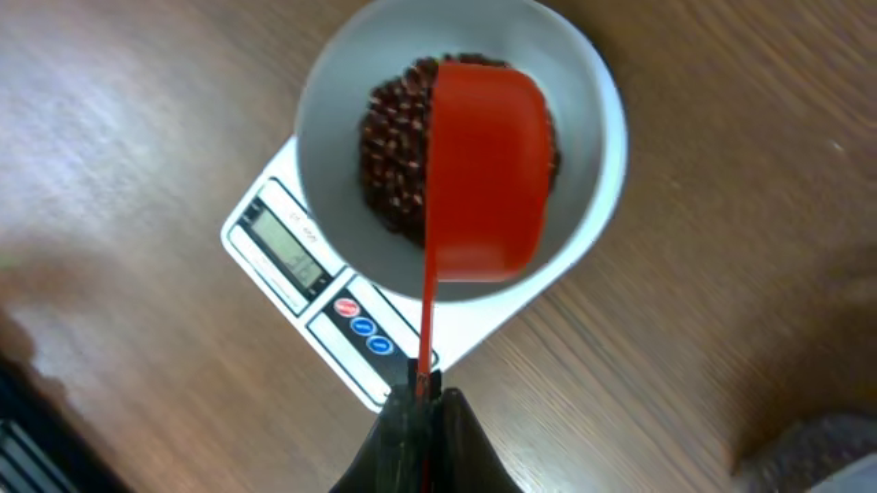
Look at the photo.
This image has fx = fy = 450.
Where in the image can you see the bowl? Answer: (322, 151)
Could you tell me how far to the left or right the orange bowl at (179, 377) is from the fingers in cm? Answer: I can't answer that: there isn't an orange bowl in the photo.
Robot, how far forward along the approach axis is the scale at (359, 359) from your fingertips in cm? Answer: 14.0 centimetres.
